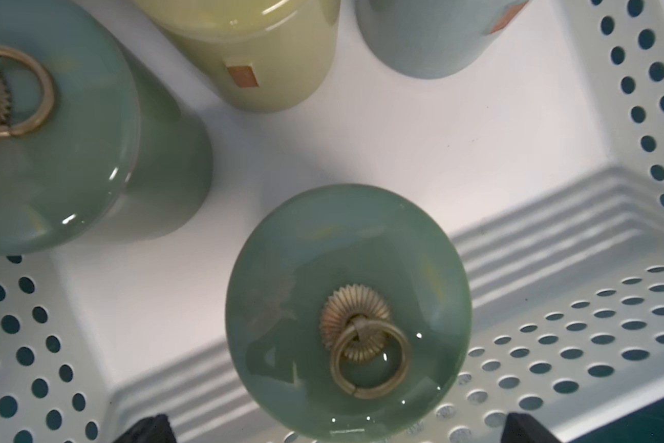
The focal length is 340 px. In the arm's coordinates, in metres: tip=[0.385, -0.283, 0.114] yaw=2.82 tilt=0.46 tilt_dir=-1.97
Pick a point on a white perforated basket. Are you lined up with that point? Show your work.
White perforated basket: pixel (652, 318)
Where the gripper would land: (338, 409)
Error right in the image ~ 0.136 m
Error up in the image ~ 0.013 m
Image right, in the arm's axes = (cos(yaw), sin(yaw)) = (cos(2.82), sin(2.82)) = (-0.949, 0.316)
Image up, in the arm's axes = (-sin(yaw), cos(yaw)) = (-0.316, -0.949)
Move = error right * image right + error up * image up = 0.136 * (-0.949, 0.316) + 0.013 * (-0.316, -0.949) = (-0.133, 0.031) m
Goal = tip + move = (0.385, -0.283) + (-0.133, 0.031) = (0.252, -0.252) m
Distance to move = sqrt((-0.133)**2 + 0.031**2) = 0.137 m
Lined up (within 0.02 m)? 0.137 >= 0.02, so no
